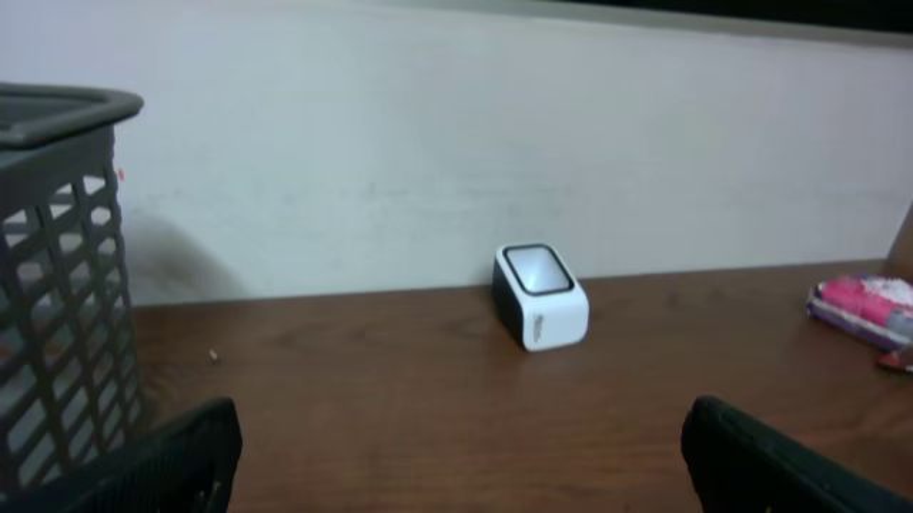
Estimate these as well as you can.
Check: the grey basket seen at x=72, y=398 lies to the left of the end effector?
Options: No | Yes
Yes

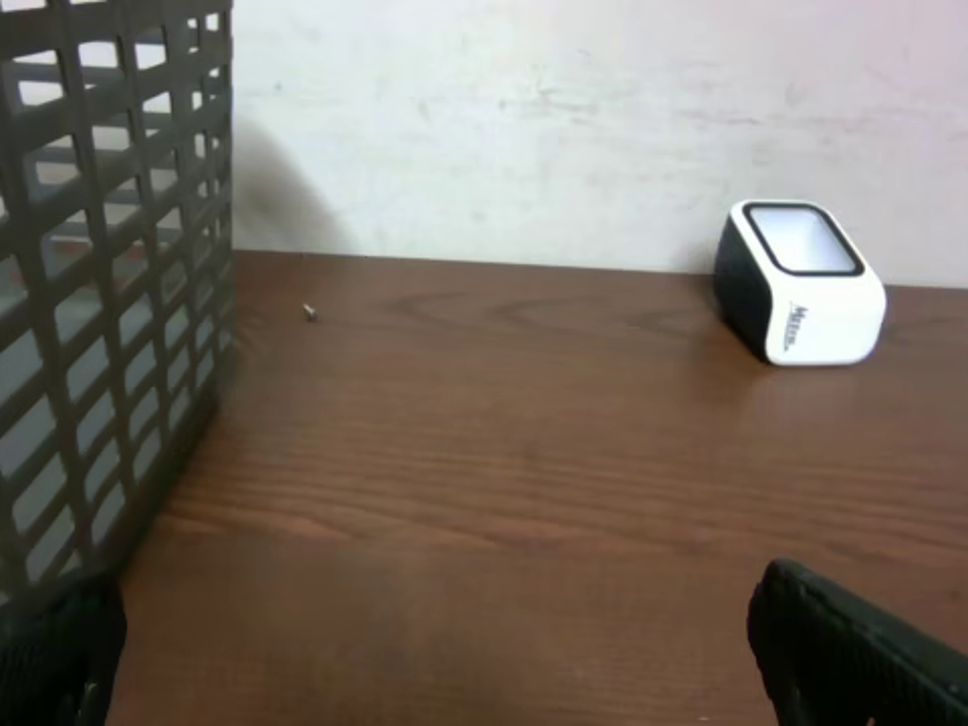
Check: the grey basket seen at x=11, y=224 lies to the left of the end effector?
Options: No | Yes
Yes

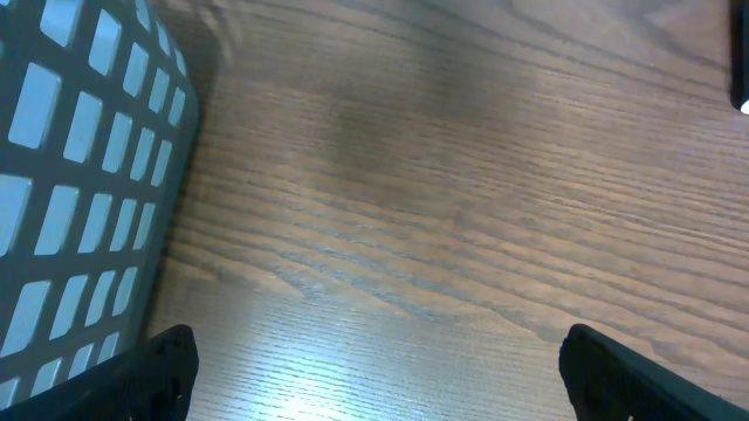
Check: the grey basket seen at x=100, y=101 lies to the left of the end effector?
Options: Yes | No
Yes

